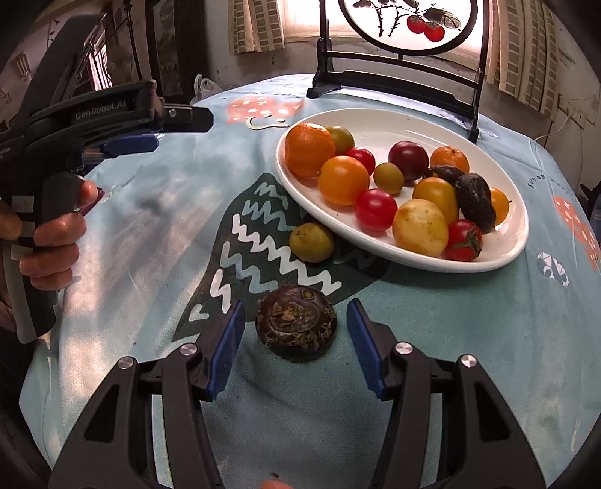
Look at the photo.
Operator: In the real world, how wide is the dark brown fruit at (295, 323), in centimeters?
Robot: 4.1 cm
